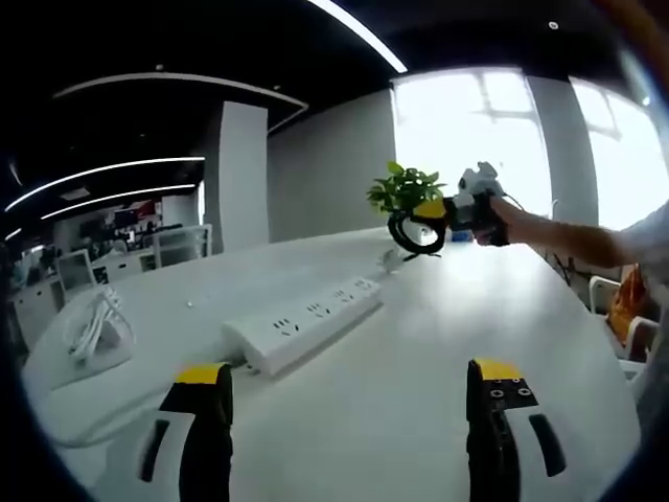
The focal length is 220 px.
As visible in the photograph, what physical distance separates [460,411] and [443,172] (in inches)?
93.73

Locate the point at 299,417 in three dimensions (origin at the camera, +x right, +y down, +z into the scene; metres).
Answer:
(-0.030, 0.104, 0.121)

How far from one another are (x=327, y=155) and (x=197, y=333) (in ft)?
9.105

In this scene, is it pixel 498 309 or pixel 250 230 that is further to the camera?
pixel 250 230

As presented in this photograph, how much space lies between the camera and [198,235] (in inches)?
50.00

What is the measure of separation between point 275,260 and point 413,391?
531 millimetres

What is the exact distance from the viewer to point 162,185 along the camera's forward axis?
338.2 centimetres

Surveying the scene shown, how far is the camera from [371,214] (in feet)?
8.086

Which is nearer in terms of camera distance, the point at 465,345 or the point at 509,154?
the point at 465,345

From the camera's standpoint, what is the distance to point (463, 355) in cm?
17.3

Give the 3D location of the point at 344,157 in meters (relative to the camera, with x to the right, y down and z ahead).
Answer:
(0.006, -1.290, 2.477)

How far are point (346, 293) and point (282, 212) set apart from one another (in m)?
3.103

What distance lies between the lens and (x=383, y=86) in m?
2.012

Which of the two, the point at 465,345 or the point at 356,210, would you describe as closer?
the point at 465,345

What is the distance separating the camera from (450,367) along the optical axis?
6.30 inches

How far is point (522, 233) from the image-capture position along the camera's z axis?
0.280 m

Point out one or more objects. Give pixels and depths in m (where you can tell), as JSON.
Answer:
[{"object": "white power strip", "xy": [303, 322], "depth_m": 0.208}, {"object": "coiled white cable", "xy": [94, 326]}, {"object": "potted plant", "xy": [402, 188], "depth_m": 0.895}, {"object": "desk", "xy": [418, 356], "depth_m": 0.182}]

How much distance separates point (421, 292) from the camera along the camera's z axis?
0.334m
